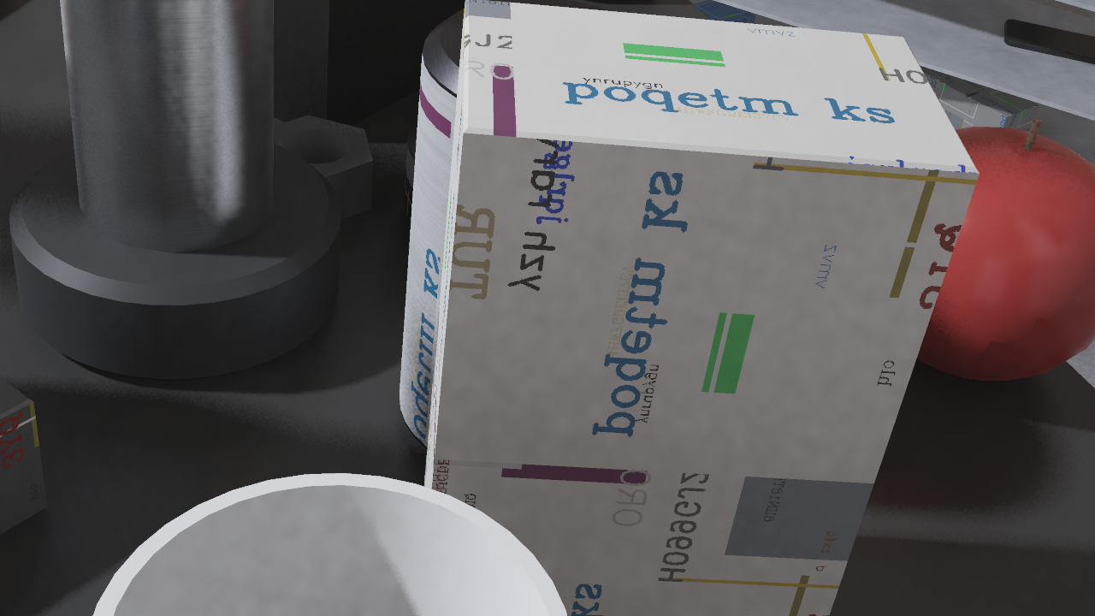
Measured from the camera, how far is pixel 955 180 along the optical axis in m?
0.266

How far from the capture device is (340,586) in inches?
10.05

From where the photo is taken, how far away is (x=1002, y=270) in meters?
0.419

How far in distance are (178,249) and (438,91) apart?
0.114 metres

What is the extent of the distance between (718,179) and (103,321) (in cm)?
21.5

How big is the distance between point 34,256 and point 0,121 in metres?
0.143

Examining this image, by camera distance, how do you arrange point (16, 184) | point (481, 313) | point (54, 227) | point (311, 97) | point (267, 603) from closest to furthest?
point (267, 603) → point (481, 313) → point (54, 227) → point (16, 184) → point (311, 97)

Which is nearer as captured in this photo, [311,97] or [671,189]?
[671,189]

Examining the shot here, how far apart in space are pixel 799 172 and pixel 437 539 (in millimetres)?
94

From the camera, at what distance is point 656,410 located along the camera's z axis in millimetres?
296

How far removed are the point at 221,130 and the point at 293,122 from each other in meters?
0.116

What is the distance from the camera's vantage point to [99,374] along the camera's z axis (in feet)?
1.382

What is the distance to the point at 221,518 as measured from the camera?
0.237 m

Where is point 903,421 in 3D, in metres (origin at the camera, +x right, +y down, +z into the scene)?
(0.112, 0.036, 0.446)

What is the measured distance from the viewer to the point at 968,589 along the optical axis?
0.390m

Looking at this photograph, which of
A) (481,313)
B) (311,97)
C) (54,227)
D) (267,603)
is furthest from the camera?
(311,97)

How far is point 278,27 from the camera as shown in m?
0.531

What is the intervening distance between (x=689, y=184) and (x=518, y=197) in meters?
0.032

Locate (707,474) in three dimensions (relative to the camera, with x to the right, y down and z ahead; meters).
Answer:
(0.035, 0.036, 0.308)

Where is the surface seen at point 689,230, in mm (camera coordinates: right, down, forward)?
(27, -15, 270)

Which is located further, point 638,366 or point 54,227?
point 54,227

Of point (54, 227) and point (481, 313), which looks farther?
point (54, 227)

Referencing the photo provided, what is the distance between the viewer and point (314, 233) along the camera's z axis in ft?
1.414
